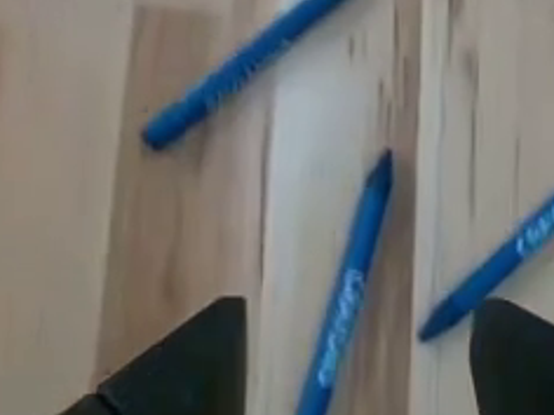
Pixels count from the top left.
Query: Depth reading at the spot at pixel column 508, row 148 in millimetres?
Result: 232 millimetres.
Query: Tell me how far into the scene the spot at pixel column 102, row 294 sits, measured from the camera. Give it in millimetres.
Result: 215 millimetres.
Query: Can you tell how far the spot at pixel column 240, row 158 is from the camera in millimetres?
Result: 224 millimetres.
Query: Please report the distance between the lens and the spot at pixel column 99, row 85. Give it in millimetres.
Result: 224 millimetres.
